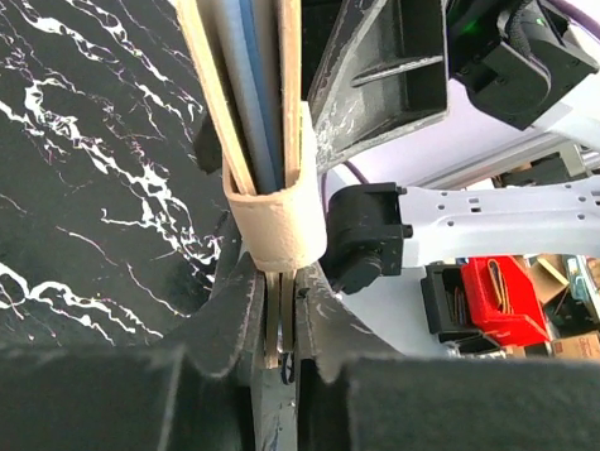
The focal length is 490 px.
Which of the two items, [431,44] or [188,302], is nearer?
[431,44]

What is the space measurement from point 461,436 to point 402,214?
1.388 ft

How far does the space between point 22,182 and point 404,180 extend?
0.655 metres

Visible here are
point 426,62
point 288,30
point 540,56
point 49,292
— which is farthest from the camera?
point 49,292

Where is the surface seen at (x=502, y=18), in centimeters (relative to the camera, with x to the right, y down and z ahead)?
(10.8, -11.1, 26.1)

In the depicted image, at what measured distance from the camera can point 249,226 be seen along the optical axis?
11.2 cm

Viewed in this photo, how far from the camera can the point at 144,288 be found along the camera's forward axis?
383 mm

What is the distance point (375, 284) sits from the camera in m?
0.739

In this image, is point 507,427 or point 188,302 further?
point 188,302

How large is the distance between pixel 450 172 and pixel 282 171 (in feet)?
2.605

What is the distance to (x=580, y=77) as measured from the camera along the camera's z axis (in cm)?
29.4

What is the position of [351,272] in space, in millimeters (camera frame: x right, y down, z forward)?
(47, 43, 459)

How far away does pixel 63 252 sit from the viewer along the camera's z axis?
0.335 meters

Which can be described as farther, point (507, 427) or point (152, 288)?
point (152, 288)

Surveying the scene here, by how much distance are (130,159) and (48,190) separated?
0.088m

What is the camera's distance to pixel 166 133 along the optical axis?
468 mm

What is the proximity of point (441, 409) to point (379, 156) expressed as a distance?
0.797m

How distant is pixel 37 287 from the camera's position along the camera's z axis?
12.22 inches

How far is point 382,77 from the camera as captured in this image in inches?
6.87

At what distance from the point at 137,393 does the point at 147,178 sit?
1.337 feet

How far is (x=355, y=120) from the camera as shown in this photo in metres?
0.168

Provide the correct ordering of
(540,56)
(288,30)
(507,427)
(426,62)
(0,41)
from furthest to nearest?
(0,41) > (540,56) > (426,62) > (288,30) > (507,427)

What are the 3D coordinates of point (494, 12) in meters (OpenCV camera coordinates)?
(0.105, -0.115, 0.261)
